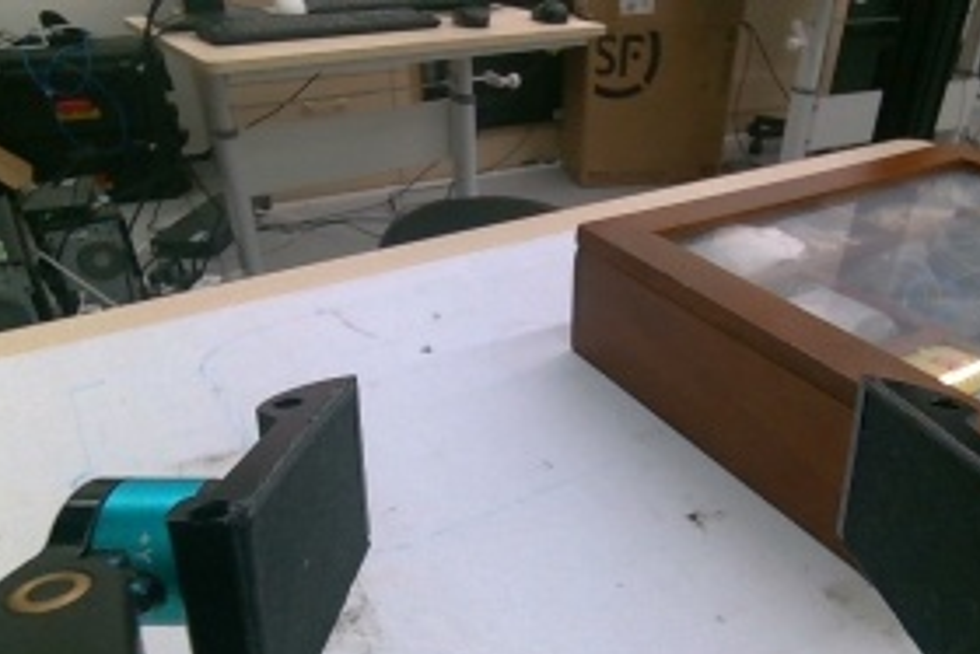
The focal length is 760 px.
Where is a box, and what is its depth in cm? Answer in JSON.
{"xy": [645, 120], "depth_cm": 263.9}
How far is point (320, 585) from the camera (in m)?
0.091
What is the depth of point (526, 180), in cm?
271.5
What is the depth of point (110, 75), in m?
2.277
